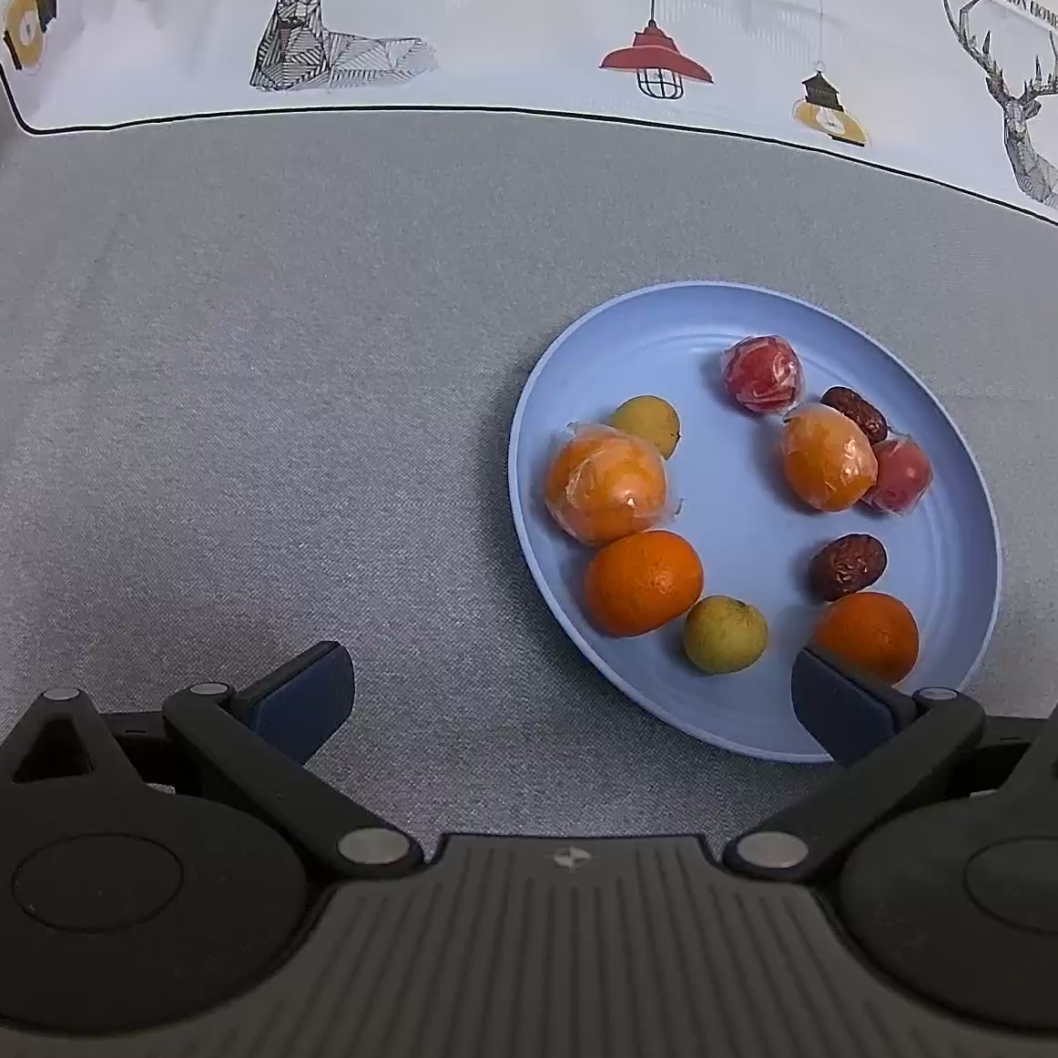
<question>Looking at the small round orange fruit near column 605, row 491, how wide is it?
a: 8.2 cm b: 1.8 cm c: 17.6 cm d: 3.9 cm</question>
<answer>d: 3.9 cm</answer>
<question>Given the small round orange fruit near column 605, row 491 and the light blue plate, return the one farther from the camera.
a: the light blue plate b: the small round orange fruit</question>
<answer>a: the light blue plate</answer>
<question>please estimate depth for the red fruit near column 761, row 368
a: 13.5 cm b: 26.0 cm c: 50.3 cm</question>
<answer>b: 26.0 cm</answer>
